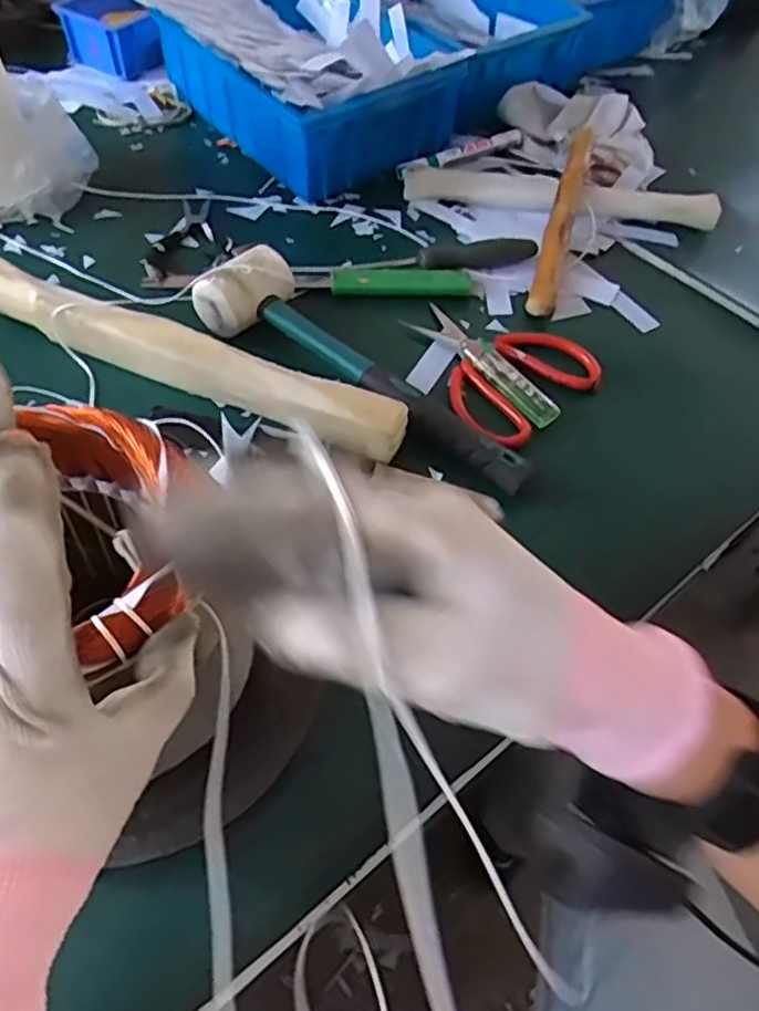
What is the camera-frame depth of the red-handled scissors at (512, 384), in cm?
54.3
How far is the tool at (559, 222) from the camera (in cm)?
62.5
